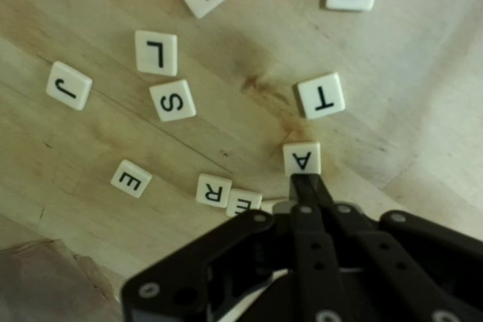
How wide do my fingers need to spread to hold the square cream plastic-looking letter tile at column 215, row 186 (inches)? ~0.7 inches
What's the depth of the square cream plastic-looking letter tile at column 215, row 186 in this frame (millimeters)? ~188 millimeters
